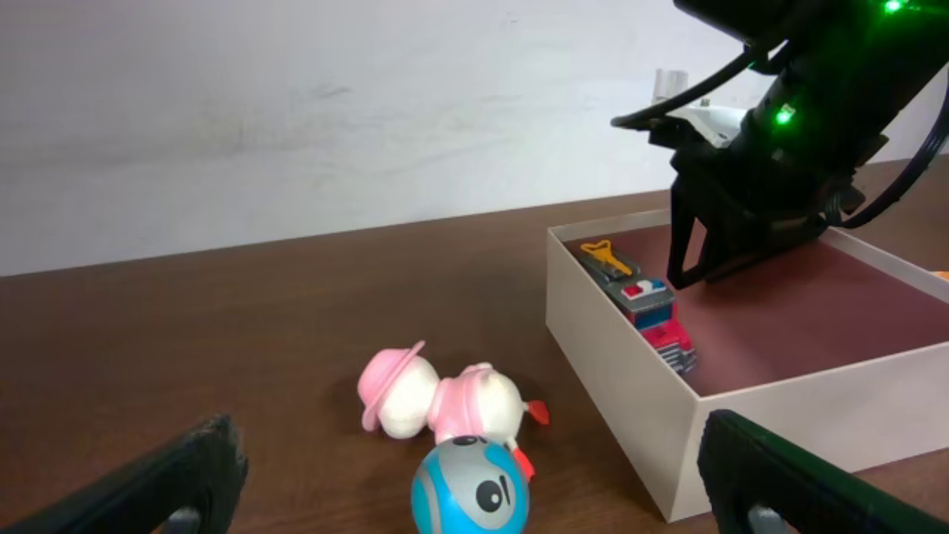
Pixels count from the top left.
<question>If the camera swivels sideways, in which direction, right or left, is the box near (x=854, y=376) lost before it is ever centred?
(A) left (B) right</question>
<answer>(A) left</answer>
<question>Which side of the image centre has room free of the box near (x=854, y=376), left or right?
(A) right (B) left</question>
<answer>(B) left</answer>
